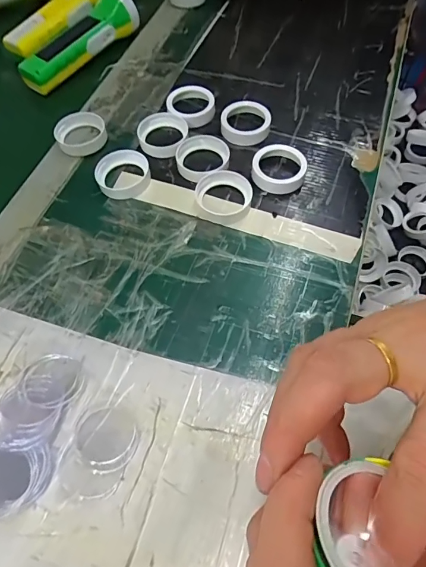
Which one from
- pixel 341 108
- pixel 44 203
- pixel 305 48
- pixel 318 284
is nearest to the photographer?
pixel 318 284

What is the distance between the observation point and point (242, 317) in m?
0.34

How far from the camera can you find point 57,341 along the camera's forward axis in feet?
1.08

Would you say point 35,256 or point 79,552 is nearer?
point 79,552

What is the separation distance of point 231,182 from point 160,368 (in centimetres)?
19.3

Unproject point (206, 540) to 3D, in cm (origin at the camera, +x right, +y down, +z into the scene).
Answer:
(-0.4, 16.4, 26.3)

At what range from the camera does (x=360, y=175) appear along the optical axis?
0.41 m

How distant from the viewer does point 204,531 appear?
0.27 meters

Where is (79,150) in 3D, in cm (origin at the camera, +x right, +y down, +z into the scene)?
(-14.2, -14.2, 42.6)

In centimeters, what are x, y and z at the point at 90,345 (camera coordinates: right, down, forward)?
(-10.0, 5.0, 33.0)

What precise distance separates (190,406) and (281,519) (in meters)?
0.18

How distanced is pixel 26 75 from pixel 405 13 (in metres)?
0.50

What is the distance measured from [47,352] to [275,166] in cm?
28.0

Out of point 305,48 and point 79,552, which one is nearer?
point 79,552

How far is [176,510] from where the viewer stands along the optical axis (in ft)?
0.89

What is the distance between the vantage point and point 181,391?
0.31m

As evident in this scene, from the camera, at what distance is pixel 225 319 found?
33.8cm

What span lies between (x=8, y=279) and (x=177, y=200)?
17.1cm

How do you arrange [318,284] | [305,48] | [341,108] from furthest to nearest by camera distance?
[305,48], [341,108], [318,284]

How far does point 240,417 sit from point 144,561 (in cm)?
10.8

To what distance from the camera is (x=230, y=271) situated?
360 mm

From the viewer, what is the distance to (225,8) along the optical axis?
1.793 ft

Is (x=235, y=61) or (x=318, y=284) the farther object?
(x=235, y=61)
